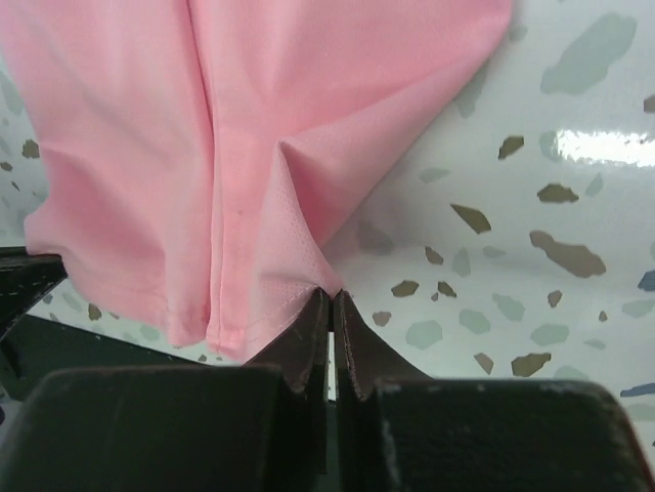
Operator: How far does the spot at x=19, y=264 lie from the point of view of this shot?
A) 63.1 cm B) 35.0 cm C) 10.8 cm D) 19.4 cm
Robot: D
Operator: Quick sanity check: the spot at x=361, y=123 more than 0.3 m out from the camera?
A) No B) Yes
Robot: A
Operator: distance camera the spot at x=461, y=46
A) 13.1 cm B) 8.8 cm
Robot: A
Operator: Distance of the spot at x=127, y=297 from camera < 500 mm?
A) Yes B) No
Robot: A
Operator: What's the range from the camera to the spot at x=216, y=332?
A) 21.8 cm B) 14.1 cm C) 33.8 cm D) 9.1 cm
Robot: A
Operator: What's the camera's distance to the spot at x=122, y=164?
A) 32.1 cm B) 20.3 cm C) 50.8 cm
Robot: B
